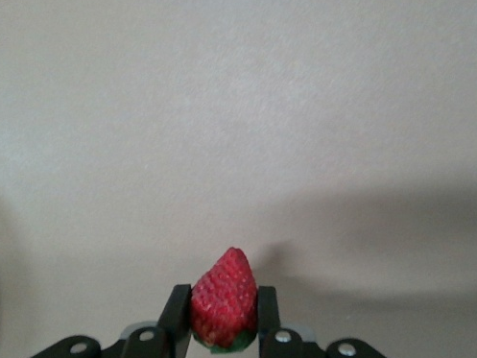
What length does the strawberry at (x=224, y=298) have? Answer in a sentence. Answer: In real life, the strawberry at (x=224, y=298) is about 0.037 m long.
